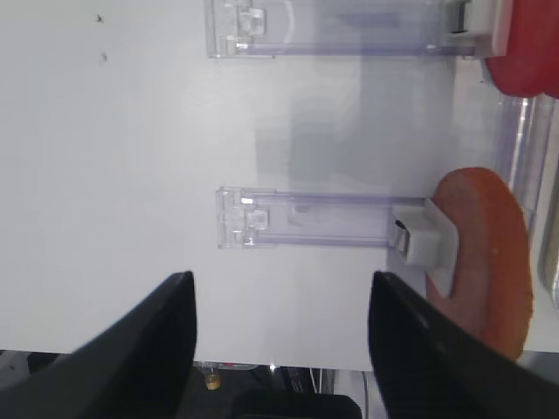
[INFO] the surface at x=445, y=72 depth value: 23.9 cm
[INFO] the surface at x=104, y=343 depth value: 8.0 cm
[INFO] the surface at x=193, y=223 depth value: 27.5 cm
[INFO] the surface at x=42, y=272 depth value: 29.2 cm
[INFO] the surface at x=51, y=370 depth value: 7.1 cm
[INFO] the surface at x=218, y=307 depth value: 29.1 cm
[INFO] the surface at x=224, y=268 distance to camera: 28.2 cm
